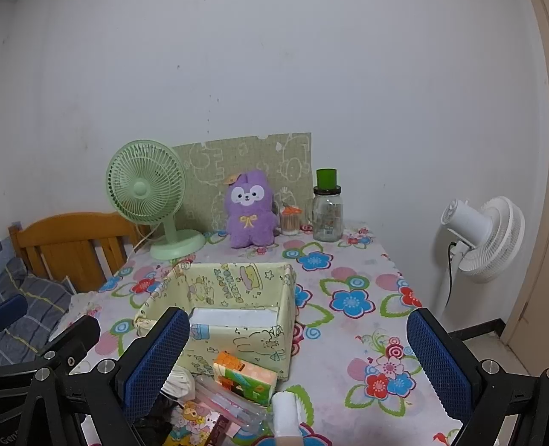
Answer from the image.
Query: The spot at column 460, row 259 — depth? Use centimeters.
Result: 68.4 centimeters
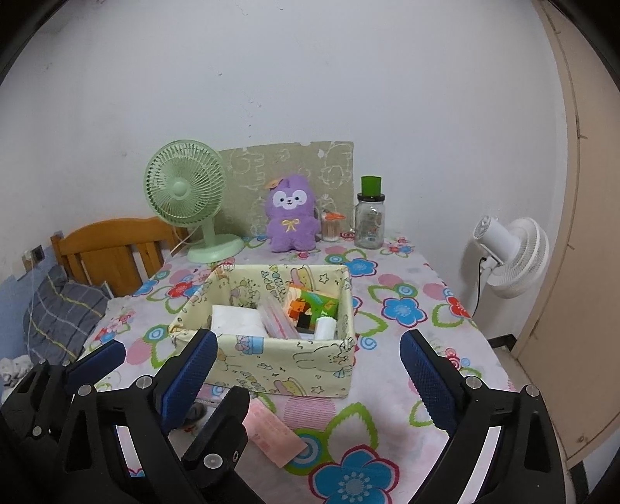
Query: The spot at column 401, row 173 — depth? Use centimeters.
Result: 67.2 centimeters
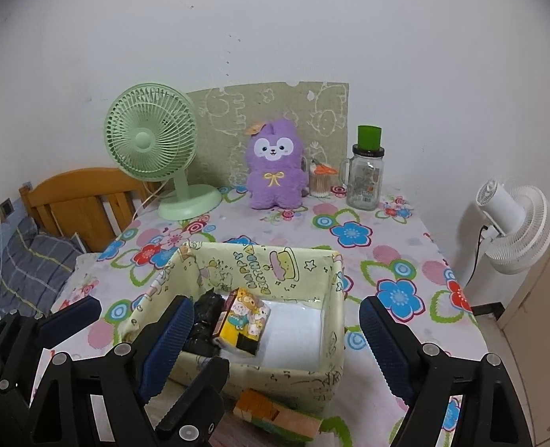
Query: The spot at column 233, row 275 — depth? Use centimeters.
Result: 30.9 centimeters
